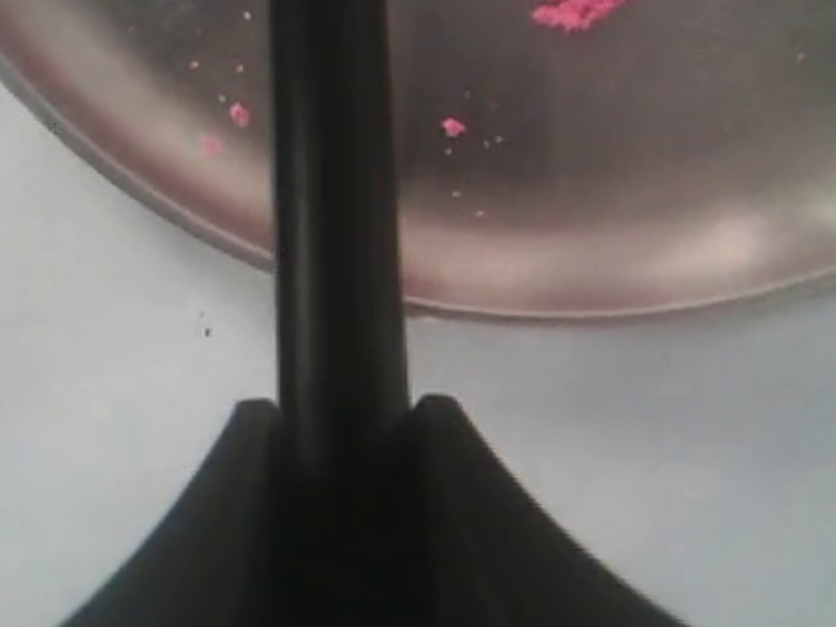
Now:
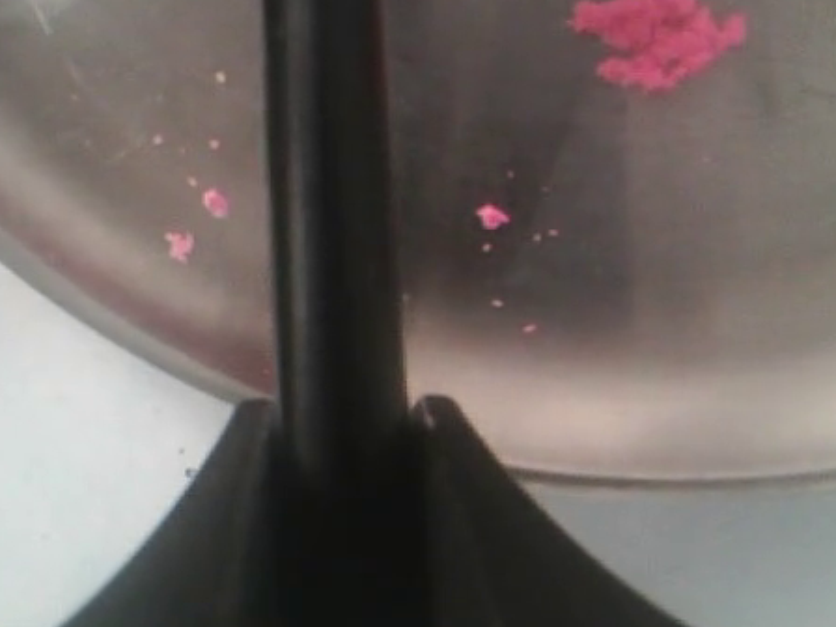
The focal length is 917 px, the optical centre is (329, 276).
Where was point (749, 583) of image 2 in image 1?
[638, 430]
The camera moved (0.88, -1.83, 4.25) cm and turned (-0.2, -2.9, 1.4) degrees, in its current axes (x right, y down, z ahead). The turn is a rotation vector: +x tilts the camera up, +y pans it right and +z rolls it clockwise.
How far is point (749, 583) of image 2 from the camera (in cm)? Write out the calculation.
Match in image 1: (638, 430)
Lens distortion: small
With the camera's turn undone = (638, 430) rotated by (0.2, 2.9, -1.4) degrees = (694, 421)
Parallax in y = 421 - 583 = -162 px
Pixels from centre = 421 - 276 = 145 px
Depth = (focal length * move down - pixels from centre * move ahead) / parallax = (917 * (-1.83) - 145 * 4.25) / (-162) = (-1678.11 - 616.25) / (-162) = -2294.36 / (-162) = 14.2 cm
